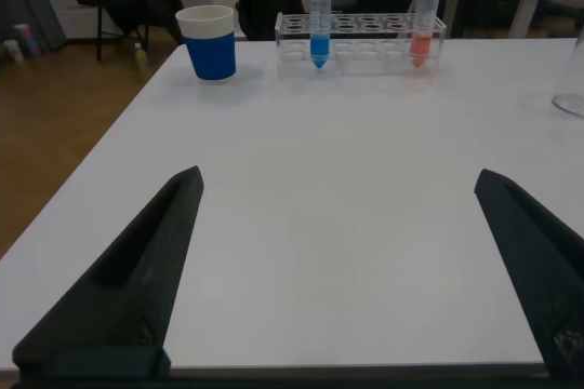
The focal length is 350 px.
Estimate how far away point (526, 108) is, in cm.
44.9
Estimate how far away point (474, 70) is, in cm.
54.1
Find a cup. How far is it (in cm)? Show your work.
Pixel: (206, 21)
Opposite edges: (186, 43), (233, 42)
Size in the image = √((233 − 186)² + (43 − 42)²) = 47 px
Physical size ≈ 6.3 cm
Depth = focal length × physical size / size in the image = 350 × 6.3 / 47 = 46.9 cm
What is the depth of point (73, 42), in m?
2.73
